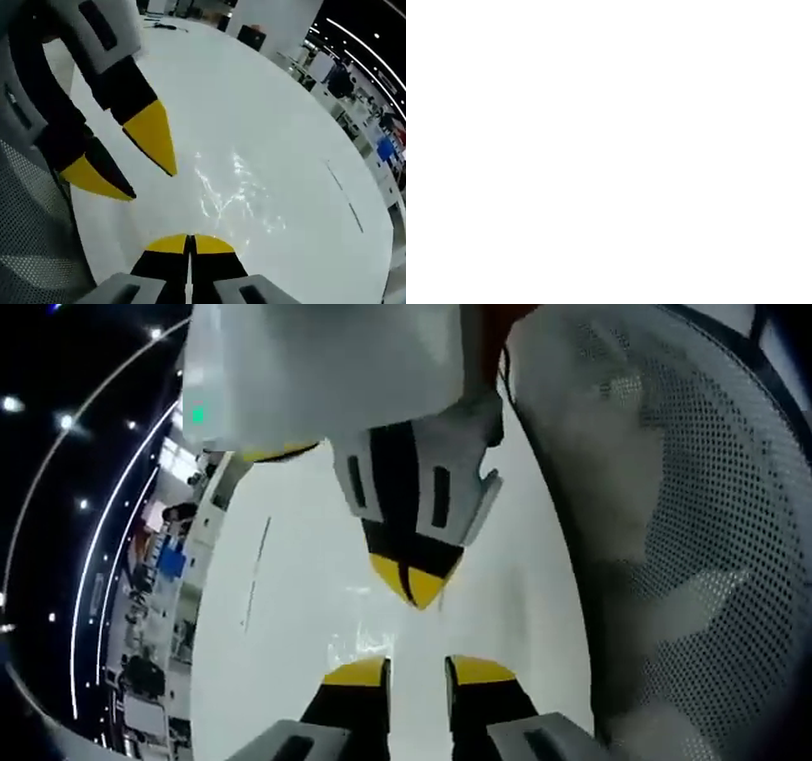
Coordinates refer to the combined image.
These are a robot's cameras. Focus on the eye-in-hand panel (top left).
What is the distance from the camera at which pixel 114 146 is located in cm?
22.5

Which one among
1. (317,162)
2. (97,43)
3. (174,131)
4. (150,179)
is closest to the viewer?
(97,43)

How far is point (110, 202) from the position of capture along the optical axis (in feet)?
0.58

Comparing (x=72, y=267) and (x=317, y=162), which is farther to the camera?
(x=317, y=162)

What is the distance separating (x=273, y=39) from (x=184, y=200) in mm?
2672

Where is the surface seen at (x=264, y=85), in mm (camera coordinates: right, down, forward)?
(243, -255, 593)

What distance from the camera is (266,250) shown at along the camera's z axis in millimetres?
203

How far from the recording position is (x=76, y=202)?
0.514 ft

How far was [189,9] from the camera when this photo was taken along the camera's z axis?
3691mm

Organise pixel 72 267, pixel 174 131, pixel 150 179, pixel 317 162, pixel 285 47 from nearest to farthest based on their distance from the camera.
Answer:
pixel 72 267 → pixel 150 179 → pixel 174 131 → pixel 317 162 → pixel 285 47

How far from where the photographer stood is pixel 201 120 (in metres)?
0.33

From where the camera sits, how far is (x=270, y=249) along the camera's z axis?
0.674 feet

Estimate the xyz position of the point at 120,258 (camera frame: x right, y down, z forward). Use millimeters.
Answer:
(-87, 118, 142)

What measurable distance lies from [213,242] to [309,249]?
10.21 inches

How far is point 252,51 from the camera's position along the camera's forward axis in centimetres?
104.5

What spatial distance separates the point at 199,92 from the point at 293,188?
0.991ft

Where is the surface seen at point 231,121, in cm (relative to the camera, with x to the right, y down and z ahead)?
(6.1, -6.4, 35.7)

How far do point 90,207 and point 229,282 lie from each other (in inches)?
7.23

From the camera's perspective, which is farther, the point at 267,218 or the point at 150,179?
the point at 267,218

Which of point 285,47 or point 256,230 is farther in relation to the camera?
point 285,47

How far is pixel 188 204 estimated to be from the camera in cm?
21.3

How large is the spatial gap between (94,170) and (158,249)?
0.05 metres

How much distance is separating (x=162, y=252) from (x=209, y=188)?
167mm
